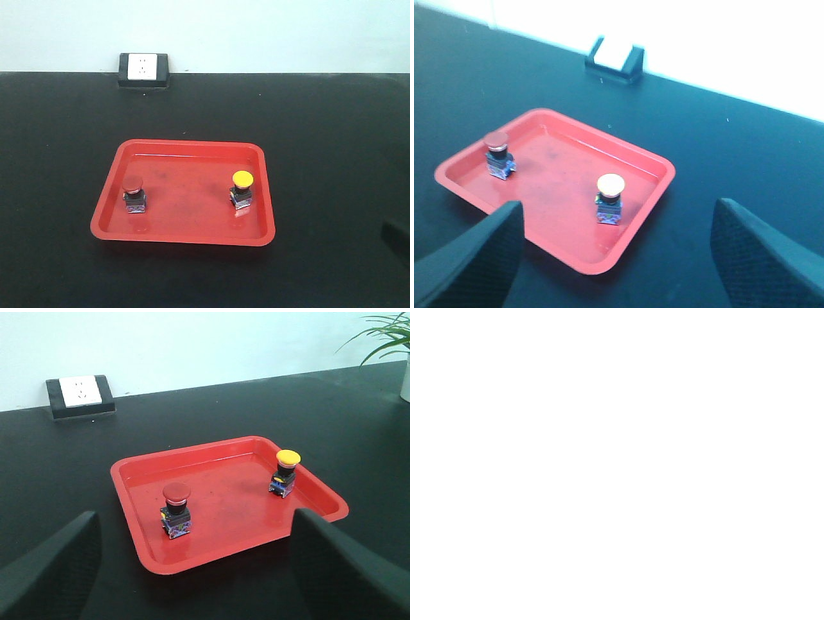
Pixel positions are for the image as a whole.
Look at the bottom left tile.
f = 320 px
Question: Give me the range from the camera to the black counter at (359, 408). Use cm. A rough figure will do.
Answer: about 92cm

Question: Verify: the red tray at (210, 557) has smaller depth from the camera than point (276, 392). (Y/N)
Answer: Y

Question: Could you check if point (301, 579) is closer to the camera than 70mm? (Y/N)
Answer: N

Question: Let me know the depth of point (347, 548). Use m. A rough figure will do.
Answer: about 0.09m

